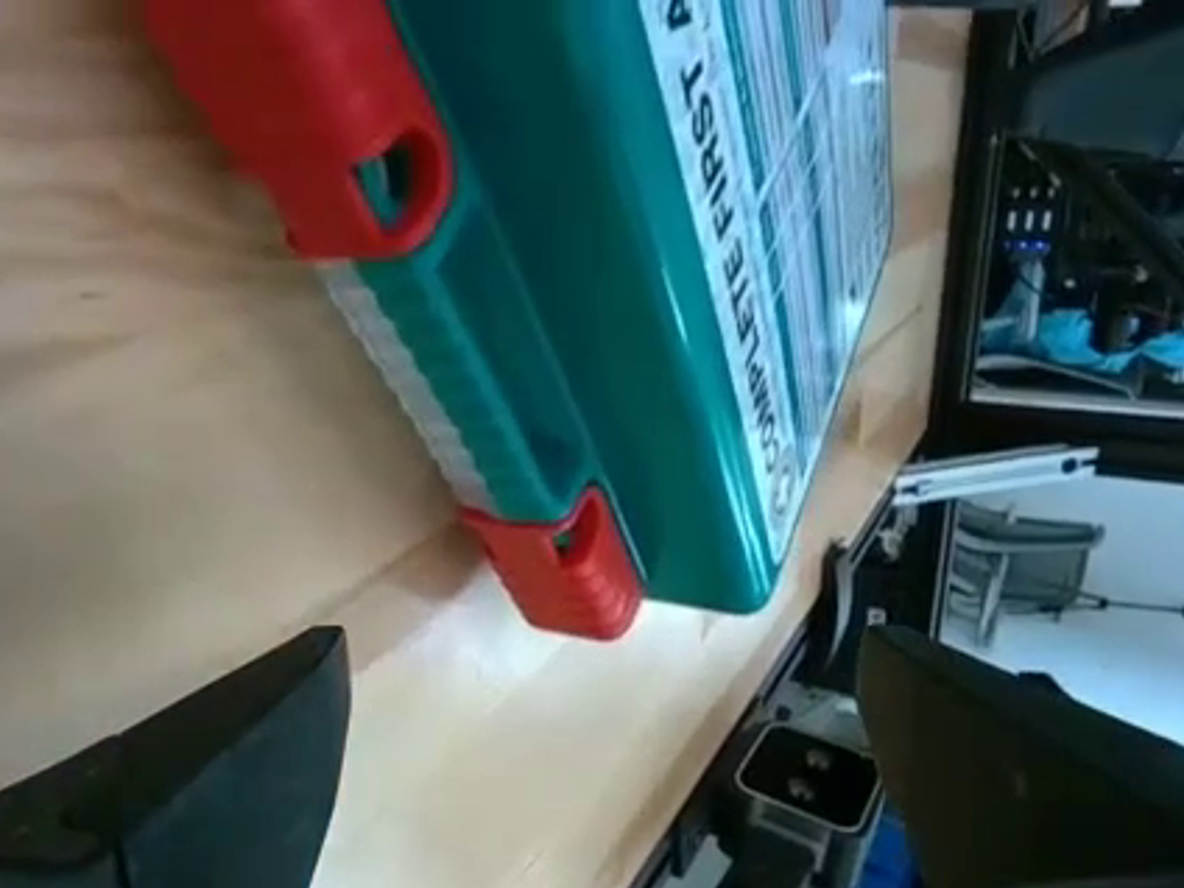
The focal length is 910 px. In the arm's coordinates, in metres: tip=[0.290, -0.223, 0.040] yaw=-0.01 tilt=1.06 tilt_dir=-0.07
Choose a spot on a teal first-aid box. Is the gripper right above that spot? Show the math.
Teal first-aid box: pixel (601, 247)
Spot straight below the gripper: (308, 579)
Offset right in the image ≈ 0.013 m
Offset up in the image ≈ 0.048 m
Image right, in the arm's axes = (cos(yaw), sin(yaw)) = (cos(-0.01), sin(-0.01)) = (1.000, -0.010)
Image up, in the arm's axes = (-sin(yaw), cos(yaw)) = (0.010, 1.000)
Move = offset right × image right + offset up × image up = 0.013 × (1.000, -0.010) + 0.048 × (0.010, 1.000) = (0.013, 0.048) m
New position = tip + move = (0.290, -0.223) + (0.013, 0.048) = (0.303, -0.175) m
Length of the move = √(0.013² + 0.048²) = 0.050 m
Lined up (within 0.02 m)? 0.050 ≥ 0.02, so no
